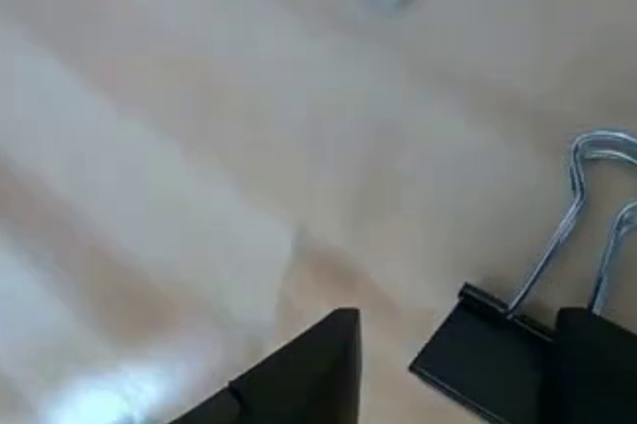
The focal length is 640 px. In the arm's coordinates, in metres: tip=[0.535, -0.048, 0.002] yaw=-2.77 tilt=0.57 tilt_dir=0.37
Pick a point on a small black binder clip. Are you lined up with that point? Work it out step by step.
Small black binder clip: pixel (455, 369)
Spot straight below the gripper: (465, 340)
Error right in the picture ≈ 0.003 m
Error up in the picture ≈ 0.000 m
Picture right, in the arm's axes = (cos(yaw), sin(yaw)) = (cos(-2.77), sin(-2.77)) = (-0.932, -0.363)
Picture up, in the arm's axes = (-sin(yaw), cos(yaw)) = (0.363, -0.932)
Move = error right × picture right + error up × picture up = 0.003 × (-0.932, -0.363) + 0.000 × (0.363, -0.932) = (-0.003, -0.001) m
New position = tip + move = (0.535, -0.048) + (-0.003, -0.001) = (0.532, -0.049) m
Length of the move = √((-0.003)² + (-0.001)²) = 0.003 m
Lined up (within 0.02 m)? 0.003 < 0.02, so yes
